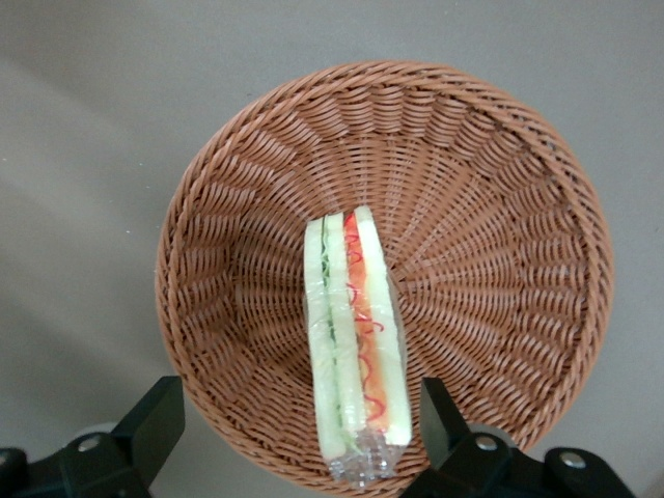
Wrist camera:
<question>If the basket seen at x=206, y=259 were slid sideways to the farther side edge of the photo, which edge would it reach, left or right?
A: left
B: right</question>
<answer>B</answer>
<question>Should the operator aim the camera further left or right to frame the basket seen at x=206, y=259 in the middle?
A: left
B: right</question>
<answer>A</answer>
